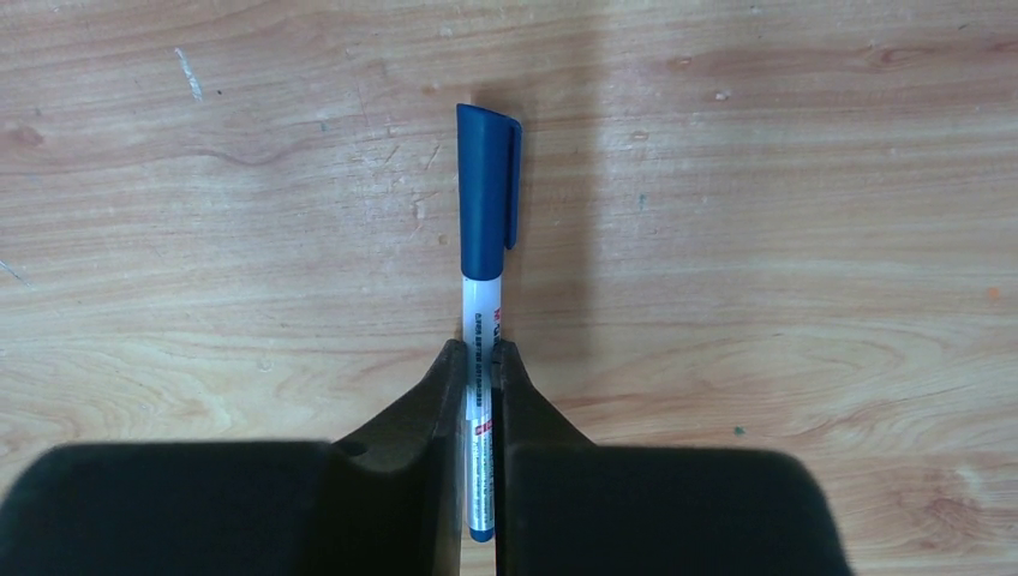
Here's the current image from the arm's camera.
Operator: Does the blue cap near x=489, y=138 measure less than 3 cm from side to side?
Robot: yes
Operator: Let me know the length of the blue cap near x=489, y=138. Measure in centimeters.
Robot: 4.0
